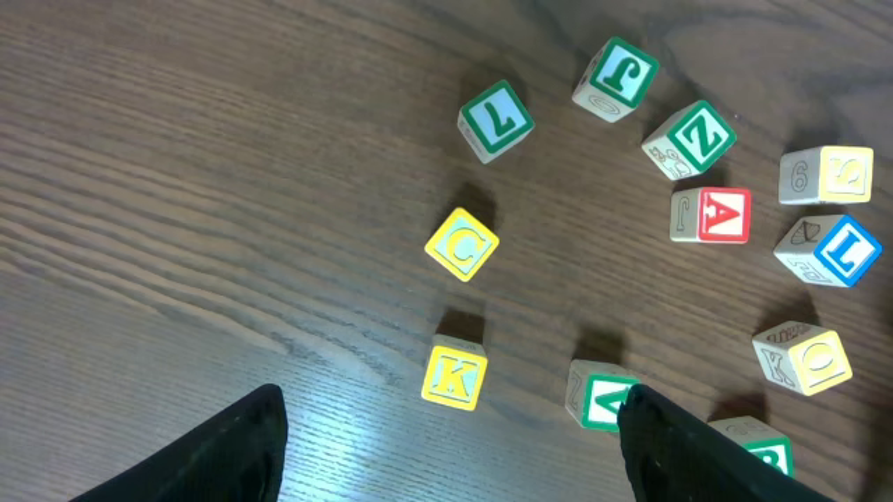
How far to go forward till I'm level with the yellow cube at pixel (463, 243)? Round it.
6 inches
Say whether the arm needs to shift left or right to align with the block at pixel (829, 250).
right
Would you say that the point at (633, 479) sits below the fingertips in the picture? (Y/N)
Y
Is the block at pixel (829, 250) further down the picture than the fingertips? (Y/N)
N
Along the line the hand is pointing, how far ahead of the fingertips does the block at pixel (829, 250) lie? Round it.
6 inches
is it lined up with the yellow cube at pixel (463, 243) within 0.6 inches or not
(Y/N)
N
